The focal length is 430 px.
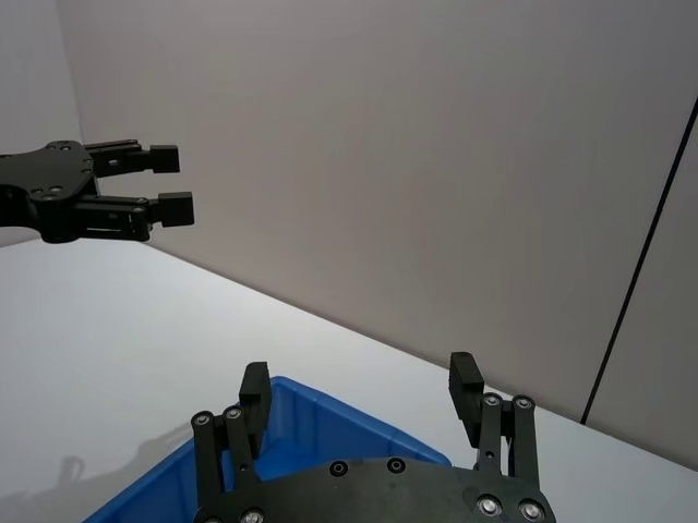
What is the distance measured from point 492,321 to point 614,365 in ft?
0.408

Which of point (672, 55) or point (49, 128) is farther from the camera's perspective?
point (49, 128)

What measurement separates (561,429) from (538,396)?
43mm

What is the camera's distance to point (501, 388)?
0.505 m

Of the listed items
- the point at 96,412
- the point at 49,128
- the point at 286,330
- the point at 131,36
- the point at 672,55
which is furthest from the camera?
the point at 49,128

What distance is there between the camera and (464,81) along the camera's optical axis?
422 mm

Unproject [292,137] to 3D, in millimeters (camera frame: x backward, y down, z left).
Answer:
(-556, -161, 70)

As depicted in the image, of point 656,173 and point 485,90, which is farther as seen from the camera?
point 485,90

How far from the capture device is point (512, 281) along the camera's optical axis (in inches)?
18.07

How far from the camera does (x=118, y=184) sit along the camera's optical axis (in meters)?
0.812

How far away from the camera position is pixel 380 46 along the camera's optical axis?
457 millimetres

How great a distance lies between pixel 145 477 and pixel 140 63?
2.040 feet

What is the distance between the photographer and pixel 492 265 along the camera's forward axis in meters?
0.465

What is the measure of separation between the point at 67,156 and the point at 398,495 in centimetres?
26.3

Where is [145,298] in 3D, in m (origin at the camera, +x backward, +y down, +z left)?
(-0.645, 0.054, 0.304)

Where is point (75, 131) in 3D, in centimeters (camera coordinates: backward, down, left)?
(-80.3, -24.7, 51.2)

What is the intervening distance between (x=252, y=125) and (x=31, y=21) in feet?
1.504

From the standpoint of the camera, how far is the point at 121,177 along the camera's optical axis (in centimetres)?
80.4

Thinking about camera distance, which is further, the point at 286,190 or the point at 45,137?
the point at 45,137

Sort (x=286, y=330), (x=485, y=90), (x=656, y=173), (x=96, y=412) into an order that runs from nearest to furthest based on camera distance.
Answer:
(x=656, y=173)
(x=485, y=90)
(x=96, y=412)
(x=286, y=330)

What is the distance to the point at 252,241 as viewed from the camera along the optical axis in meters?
0.657

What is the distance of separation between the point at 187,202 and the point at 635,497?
0.447 m

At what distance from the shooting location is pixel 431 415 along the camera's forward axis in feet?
1.510
